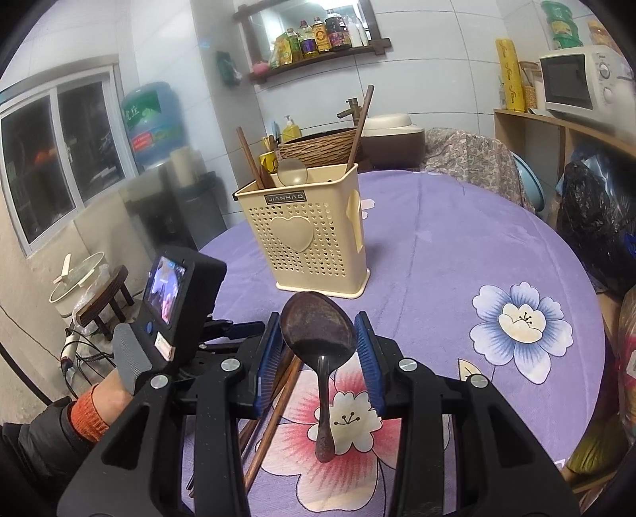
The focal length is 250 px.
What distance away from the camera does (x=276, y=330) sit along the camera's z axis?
0.104 metres

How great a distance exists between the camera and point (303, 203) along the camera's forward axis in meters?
0.251

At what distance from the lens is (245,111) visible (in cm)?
108.7

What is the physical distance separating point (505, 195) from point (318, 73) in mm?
1061

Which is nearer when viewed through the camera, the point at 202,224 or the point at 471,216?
the point at 471,216

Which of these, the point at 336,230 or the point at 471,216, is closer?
the point at 336,230

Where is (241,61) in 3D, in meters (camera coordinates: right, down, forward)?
(-0.429, -1.085, 0.990)

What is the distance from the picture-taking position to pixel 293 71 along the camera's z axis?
3.417 ft

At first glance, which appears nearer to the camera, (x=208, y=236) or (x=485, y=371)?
(x=485, y=371)

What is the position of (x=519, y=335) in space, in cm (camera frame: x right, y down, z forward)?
(21.6, 8.5, 18.7)

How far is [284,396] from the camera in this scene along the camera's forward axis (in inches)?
8.11

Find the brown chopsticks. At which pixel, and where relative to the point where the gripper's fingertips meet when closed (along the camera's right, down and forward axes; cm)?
(282,400), offset (-3.6, 10.1, 7.3)

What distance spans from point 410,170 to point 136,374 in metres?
0.873

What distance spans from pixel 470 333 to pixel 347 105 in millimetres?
1232

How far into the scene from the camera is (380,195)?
56.6 cm

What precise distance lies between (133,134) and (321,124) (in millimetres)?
965

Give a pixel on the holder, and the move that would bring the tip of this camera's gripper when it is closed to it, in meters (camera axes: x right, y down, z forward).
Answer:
(306, 235), offset (-0.015, -0.061, 0.148)

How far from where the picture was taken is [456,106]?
3.015ft

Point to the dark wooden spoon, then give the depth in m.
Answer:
[318,338], 0.102 m

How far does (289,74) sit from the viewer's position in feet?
3.465
